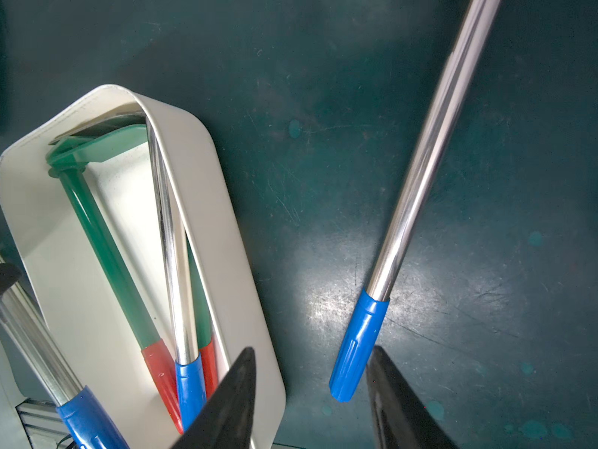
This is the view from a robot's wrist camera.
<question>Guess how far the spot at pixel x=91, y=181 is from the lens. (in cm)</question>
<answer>~34.4 cm</answer>
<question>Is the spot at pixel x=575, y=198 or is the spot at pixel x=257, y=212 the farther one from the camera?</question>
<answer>the spot at pixel x=257, y=212</answer>
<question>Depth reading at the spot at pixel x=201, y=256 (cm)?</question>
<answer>~20.5 cm</answer>
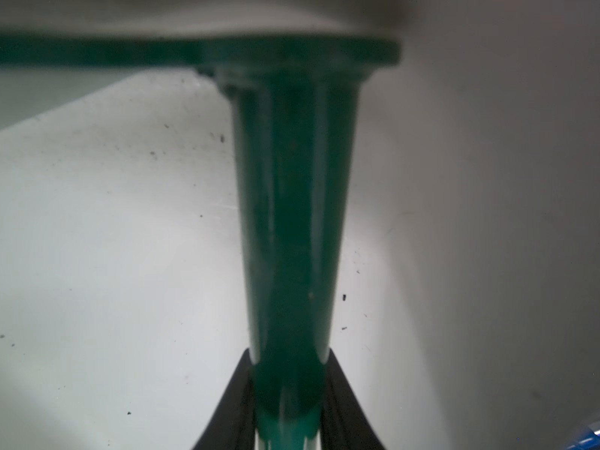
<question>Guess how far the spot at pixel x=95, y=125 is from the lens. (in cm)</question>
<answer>~8.1 cm</answer>
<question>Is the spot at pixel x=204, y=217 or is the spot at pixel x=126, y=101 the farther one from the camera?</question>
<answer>the spot at pixel x=204, y=217</answer>
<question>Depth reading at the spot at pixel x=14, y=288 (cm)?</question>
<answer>~11.2 cm</answer>
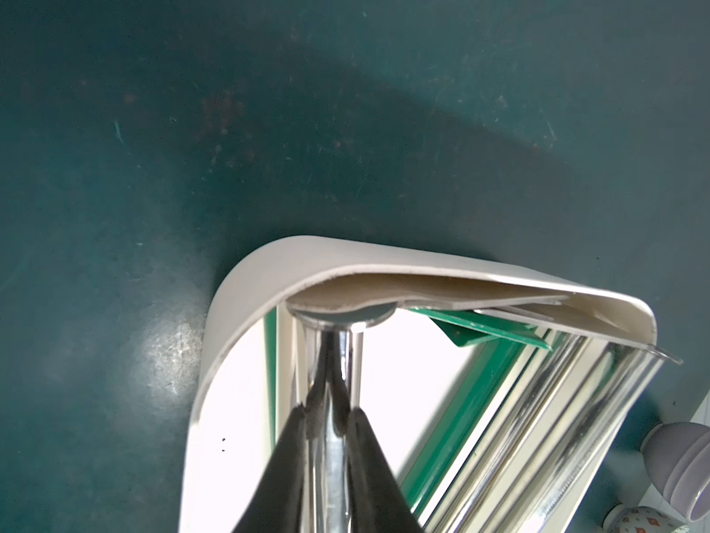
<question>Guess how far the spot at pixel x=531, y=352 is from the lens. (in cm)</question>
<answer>~20.9 cm</answer>
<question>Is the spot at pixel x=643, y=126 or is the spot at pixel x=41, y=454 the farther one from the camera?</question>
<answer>the spot at pixel x=643, y=126</answer>
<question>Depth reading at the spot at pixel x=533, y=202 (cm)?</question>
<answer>~21.6 cm</answer>
